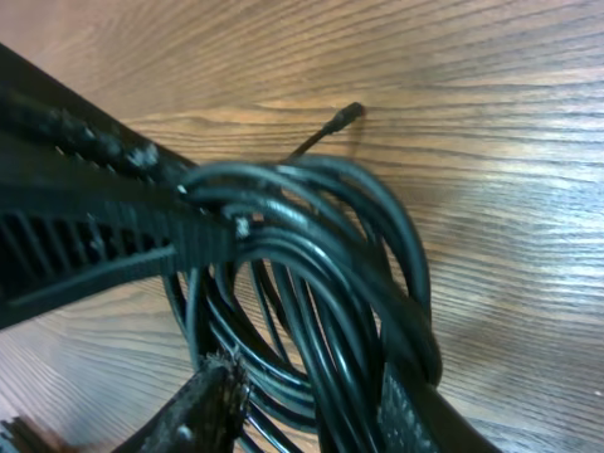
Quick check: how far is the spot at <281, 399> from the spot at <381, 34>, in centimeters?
21.6 cm
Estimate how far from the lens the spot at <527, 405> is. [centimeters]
18.2 cm
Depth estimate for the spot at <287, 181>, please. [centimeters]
9.8 cm
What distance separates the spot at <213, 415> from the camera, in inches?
2.7 in
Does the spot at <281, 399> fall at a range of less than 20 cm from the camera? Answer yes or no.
Yes
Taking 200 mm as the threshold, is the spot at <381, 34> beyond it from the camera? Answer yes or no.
Yes
